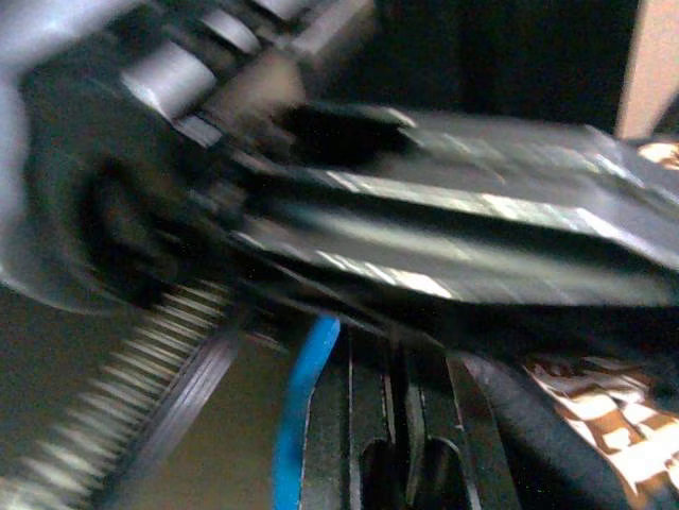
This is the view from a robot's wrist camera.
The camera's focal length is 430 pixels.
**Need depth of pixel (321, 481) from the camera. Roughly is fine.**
6 centimetres.

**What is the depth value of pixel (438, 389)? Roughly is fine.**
7 centimetres.

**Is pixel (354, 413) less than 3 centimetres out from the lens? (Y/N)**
N.

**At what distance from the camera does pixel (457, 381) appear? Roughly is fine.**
7 centimetres.

